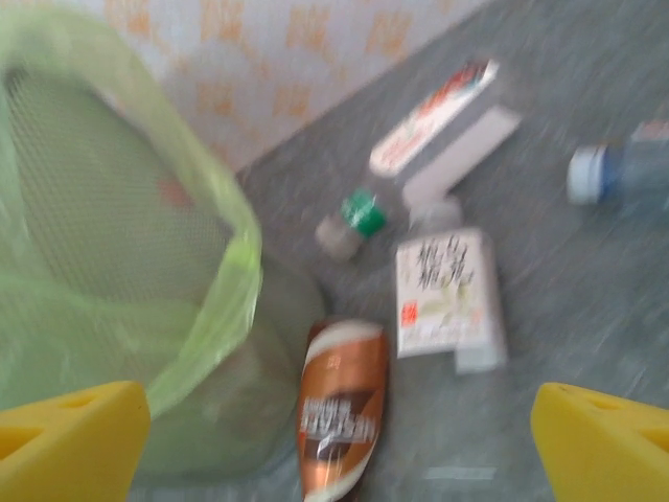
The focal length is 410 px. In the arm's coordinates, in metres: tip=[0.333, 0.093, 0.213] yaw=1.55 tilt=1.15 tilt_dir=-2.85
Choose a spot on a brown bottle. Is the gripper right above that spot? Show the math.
Brown bottle: pixel (342, 403)
Where the gripper would land: (538, 472)
Error right in the picture: about -0.098 m
Error up in the picture: about 0.041 m
Picture right, in the arm's axes = (cos(yaw), sin(yaw)) = (cos(1.55), sin(1.55)) = (0.021, 1.000)
Picture up, in the arm's axes = (-sin(yaw), cos(yaw)) = (-1.000, 0.021)
Move = error right * picture right + error up * picture up = -0.098 * (0.021, 1.000) + 0.041 * (-1.000, 0.021) = (-0.043, -0.097) m
Goal = tip + move = (0.333, 0.093) + (-0.043, -0.097) = (0.290, -0.004) m
Length of the move = sqrt((-0.043)^2 + (-0.097)^2) = 0.106 m
Lined up (within 0.02 m)? 0.106 >= 0.02, so no
